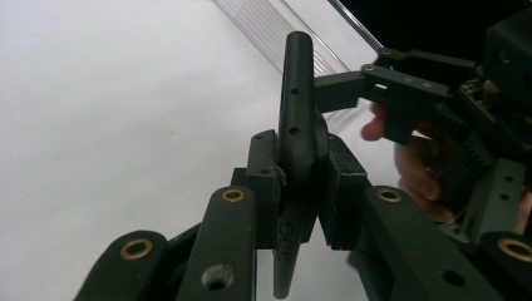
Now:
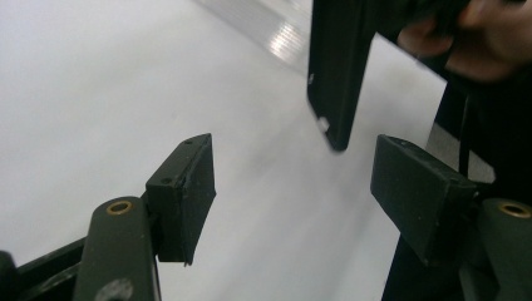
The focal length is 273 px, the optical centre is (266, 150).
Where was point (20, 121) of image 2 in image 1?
[14, 111]
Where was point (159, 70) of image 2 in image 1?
[170, 81]
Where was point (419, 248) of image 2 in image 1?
on the gripper
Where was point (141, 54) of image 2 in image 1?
[155, 60]
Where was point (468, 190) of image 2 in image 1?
on the gripper
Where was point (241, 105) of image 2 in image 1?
[244, 134]
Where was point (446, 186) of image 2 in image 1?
on the gripper
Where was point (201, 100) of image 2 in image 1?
[204, 121]
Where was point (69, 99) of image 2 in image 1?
[70, 96]
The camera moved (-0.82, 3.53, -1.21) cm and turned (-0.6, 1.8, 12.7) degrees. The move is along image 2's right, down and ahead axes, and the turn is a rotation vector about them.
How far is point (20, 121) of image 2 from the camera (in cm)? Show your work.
Match in image 1: (14, 111)
Lens distortion: small
Corrected for the turn = (14, 111) rotated by (0.6, -1.8, -12.7) degrees = (-5, 166)
Shift in y = 166 − 121 = 45 px
Pixels from centre = 166 − 150 = 16 px
Depth = (focal length × move down − pixels from centre × move ahead) / shift = (273 × 3.53 − 16 × (-1.21)) / 45 = (963.69 − (-19.36)) / 45 = 983.05 / 45 = 21.8 cm
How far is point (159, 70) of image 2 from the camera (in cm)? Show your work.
Match in image 1: (170, 81)
Lens distortion: small
Corrected for the turn = (170, 81) rotated by (0.6, -1.8, -12.7) degrees = (147, 101)
Shift in y = 101 − 70 = 31 px
Pixels from centre = 101 − 150 = -49 px
Depth = (focal length × move down − pixels from centre × move ahead) / shift = (273 × 3.53 − (-49) × (-1.21)) / 31 = (963.69 − 59.29) / 31 = 904.4 / 31 = 29.2 cm
